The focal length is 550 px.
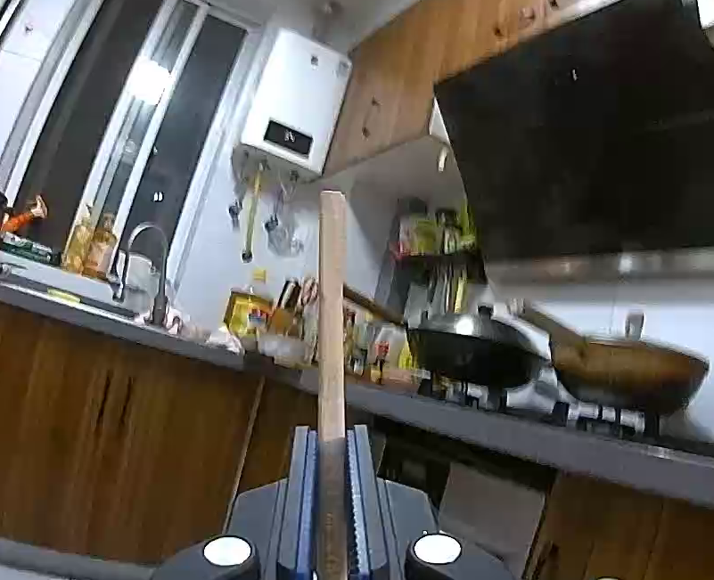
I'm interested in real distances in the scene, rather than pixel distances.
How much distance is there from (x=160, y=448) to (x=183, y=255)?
0.850 meters

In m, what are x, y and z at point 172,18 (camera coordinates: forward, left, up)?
(2.120, 0.797, 1.214)

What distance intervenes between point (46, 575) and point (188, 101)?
1880 millimetres

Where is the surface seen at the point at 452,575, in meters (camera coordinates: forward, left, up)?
(0.070, -0.014, -0.041)

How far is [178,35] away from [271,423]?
173.1 centimetres

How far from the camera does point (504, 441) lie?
0.705m

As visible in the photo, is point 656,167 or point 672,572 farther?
point 656,167

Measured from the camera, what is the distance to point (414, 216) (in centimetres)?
194.5

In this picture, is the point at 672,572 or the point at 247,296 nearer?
the point at 672,572

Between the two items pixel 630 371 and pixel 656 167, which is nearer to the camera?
pixel 630 371

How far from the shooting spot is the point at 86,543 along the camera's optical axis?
128.5 centimetres

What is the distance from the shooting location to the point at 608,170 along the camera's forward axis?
3.849ft

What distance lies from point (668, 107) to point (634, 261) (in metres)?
0.384

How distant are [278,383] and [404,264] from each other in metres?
0.728

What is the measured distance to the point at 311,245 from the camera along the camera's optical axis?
7.321 ft

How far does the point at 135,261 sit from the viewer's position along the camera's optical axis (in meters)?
1.847

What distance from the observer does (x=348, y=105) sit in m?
2.111

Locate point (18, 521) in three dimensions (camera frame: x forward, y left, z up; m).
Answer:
(1.193, 0.921, -0.629)

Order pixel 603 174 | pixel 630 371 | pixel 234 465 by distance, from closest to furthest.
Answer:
pixel 630 371, pixel 603 174, pixel 234 465

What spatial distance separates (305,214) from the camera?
222.5 cm

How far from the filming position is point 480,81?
1398mm

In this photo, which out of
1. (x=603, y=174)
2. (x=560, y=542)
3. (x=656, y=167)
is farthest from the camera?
(x=603, y=174)

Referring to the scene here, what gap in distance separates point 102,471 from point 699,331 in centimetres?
153.4
